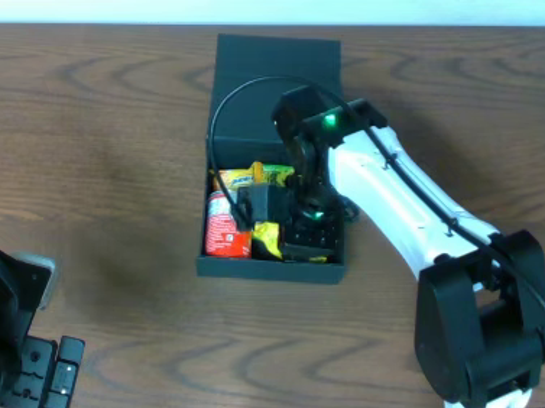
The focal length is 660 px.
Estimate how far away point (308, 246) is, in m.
0.786
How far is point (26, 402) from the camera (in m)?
0.556
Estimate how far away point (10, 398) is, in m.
0.557
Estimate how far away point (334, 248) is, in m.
0.791
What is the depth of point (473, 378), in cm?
51.3
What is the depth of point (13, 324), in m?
0.576
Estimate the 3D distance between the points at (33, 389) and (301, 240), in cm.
36.7
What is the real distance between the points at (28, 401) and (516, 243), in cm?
41.3
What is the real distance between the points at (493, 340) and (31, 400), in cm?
38.0
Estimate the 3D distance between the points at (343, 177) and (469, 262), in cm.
16.2
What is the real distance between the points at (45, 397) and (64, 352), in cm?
4.1
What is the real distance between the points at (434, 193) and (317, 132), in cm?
13.4
